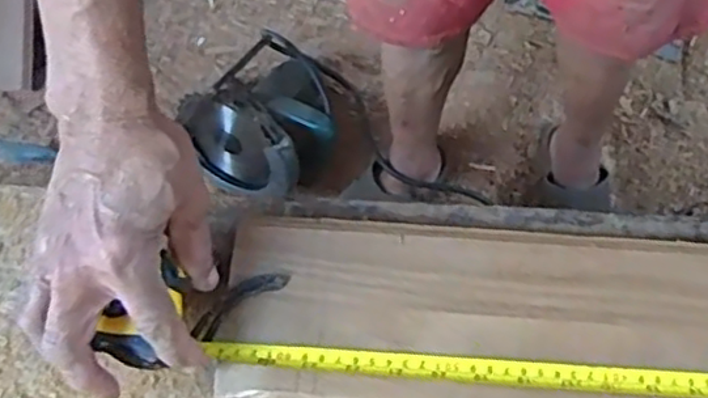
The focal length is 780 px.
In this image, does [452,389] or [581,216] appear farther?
[581,216]

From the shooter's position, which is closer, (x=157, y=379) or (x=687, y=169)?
(x=157, y=379)

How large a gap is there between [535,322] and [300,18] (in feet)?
3.002

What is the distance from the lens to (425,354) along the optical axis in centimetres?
46.8

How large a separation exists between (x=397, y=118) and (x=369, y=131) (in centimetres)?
19.2

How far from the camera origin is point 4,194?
54.5cm

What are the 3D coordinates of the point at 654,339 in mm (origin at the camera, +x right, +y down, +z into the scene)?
(183, 85, 467)

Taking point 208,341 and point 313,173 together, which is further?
point 313,173

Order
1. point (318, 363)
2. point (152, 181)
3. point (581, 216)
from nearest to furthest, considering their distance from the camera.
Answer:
1. point (152, 181)
2. point (318, 363)
3. point (581, 216)

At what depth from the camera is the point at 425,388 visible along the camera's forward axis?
0.463 m

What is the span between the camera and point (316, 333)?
0.478m

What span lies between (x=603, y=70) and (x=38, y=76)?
2.690 feet

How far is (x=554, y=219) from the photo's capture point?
524mm

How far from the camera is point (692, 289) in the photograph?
47.9 centimetres

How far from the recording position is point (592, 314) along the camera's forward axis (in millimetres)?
471

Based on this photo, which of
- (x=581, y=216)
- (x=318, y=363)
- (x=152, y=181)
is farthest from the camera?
(x=581, y=216)

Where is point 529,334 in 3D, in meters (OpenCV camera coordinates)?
(0.107, 0.081, 0.470)

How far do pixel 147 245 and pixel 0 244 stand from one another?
17.1 centimetres

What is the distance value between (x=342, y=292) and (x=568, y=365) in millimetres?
143

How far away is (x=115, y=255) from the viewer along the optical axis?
408mm

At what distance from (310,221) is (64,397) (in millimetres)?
184

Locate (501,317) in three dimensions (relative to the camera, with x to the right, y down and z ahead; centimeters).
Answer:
(9.0, 7.1, 47.1)

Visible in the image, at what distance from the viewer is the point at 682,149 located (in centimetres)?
119.2
